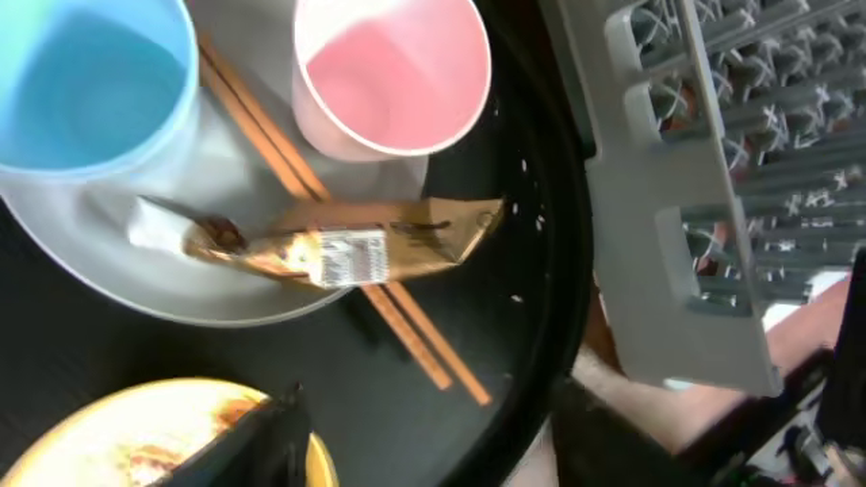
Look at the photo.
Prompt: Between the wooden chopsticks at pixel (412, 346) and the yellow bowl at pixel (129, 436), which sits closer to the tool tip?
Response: the wooden chopsticks

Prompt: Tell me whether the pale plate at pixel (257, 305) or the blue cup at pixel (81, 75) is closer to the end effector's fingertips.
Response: the pale plate

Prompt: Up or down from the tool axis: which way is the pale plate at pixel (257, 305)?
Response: down

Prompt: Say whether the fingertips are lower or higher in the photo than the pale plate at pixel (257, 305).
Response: lower

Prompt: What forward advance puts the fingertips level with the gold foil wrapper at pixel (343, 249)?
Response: roughly 0.104 m

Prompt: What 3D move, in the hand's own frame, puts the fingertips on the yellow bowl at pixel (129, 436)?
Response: left: 0.140 m; down: 0.095 m; forward: 0.070 m

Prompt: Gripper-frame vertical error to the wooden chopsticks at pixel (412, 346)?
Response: down: 0.078 m

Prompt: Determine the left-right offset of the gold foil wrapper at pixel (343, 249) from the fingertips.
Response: left: 0.040 m

